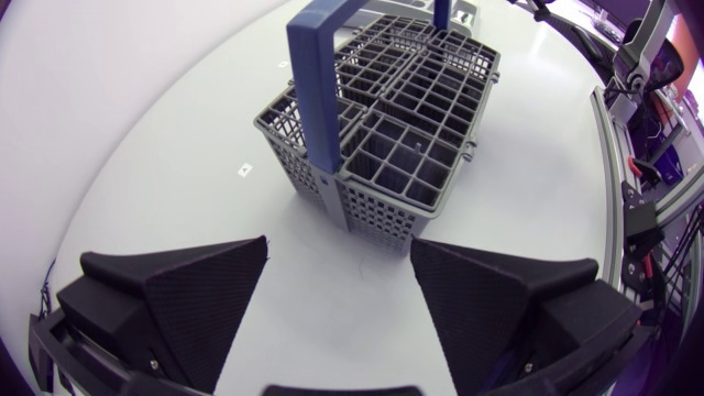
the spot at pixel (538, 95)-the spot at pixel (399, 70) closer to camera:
the spot at pixel (399, 70)
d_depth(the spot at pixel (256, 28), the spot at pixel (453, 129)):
37.7 centimeters
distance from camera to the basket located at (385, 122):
16.6 centimeters
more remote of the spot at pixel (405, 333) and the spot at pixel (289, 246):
the spot at pixel (289, 246)
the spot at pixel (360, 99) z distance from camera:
18.6 centimeters
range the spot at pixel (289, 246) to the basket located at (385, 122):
16.1 centimeters
